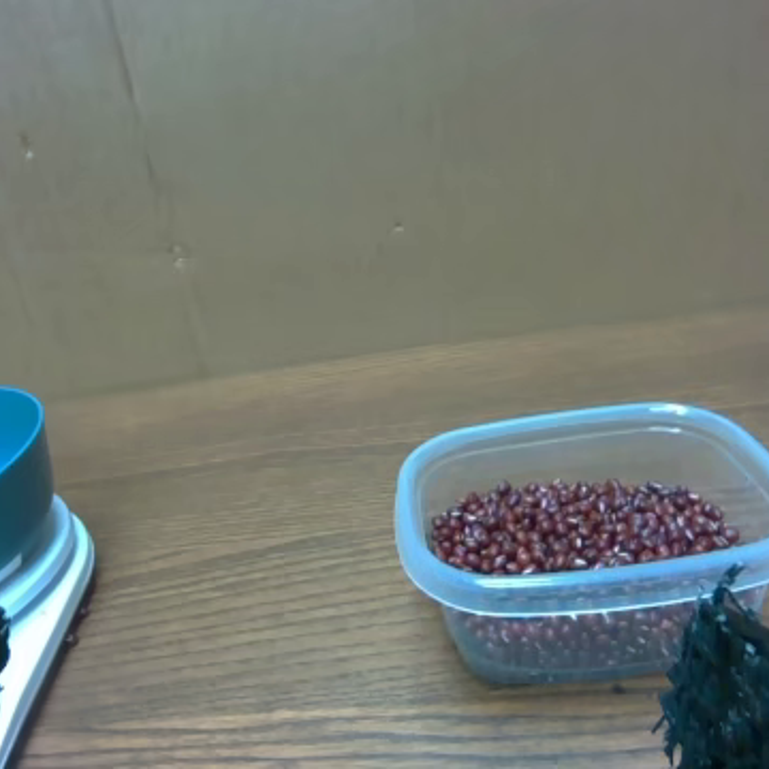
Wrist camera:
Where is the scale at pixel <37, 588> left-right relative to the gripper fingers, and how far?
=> From here, 15.9 centimeters to the left.
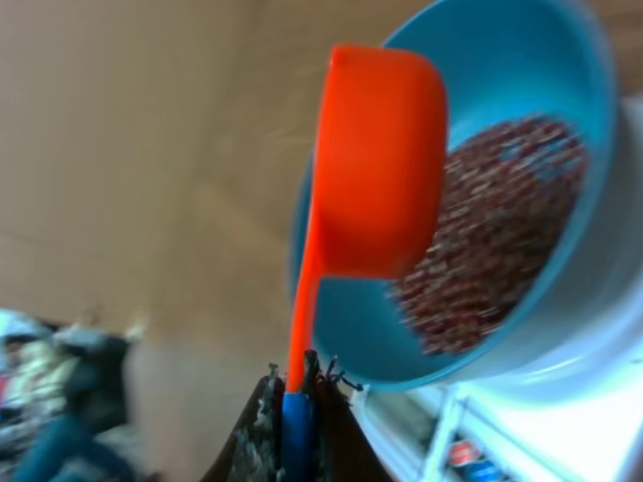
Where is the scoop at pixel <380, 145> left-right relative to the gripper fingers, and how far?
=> From here, 1.5 centimeters to the right.
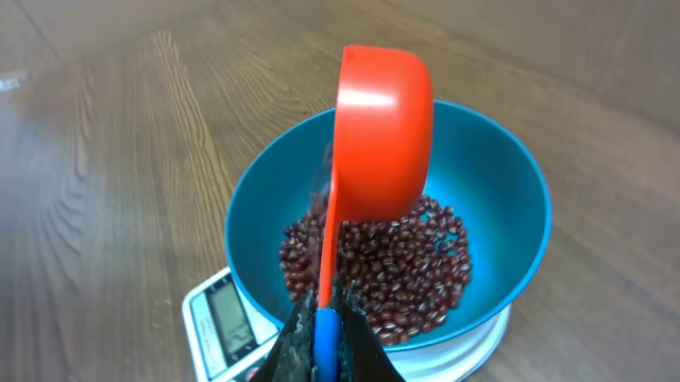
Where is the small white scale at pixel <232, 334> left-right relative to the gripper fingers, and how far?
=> From here, 7.2 centimeters to the left.
